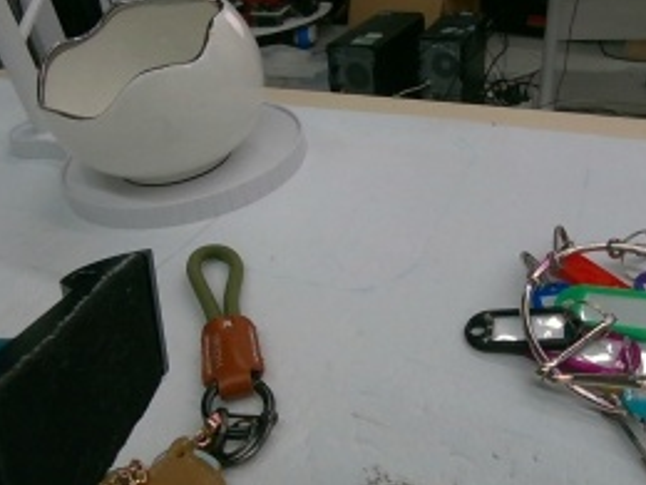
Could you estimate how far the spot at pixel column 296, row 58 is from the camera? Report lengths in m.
2.687m.
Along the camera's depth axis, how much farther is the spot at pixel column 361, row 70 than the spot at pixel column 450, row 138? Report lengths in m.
1.237m.
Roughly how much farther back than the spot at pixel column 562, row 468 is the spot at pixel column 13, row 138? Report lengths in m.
0.268m.
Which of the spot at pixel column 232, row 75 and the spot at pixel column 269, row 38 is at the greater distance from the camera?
The spot at pixel column 269, row 38.
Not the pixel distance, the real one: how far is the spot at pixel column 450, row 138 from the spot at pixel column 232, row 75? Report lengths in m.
0.159m.
